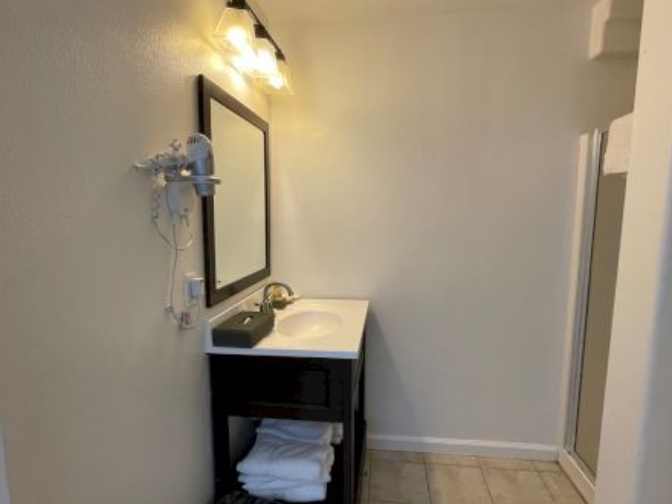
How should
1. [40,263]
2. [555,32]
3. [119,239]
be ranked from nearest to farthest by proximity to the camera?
[40,263] < [119,239] < [555,32]

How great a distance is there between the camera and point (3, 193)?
0.69 metres

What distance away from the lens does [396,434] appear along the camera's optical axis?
2.30 m

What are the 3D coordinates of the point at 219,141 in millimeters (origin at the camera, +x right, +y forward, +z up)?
(-450, 1518, 427)

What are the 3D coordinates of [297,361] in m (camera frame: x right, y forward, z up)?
(-0.15, 1.46, -0.42)

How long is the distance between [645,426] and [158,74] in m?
1.79

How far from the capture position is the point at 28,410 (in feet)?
2.38

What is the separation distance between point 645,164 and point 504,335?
1.27 meters

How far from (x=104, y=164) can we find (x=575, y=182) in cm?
215

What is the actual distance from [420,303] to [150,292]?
152 centimetres

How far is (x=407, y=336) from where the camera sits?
88.2 inches

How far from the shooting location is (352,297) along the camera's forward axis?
2.27 metres

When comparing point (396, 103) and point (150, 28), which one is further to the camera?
point (396, 103)

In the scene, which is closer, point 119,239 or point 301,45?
point 119,239

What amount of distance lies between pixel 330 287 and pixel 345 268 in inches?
6.0

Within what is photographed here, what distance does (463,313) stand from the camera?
7.20ft

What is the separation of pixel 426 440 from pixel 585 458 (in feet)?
2.76

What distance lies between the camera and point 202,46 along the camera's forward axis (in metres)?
1.38

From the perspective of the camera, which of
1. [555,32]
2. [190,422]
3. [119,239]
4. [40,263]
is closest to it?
[40,263]

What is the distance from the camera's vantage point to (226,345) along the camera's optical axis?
1.44 meters

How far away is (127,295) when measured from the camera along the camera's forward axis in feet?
3.33

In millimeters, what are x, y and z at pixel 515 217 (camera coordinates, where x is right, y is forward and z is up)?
(1007, 2104, 189)
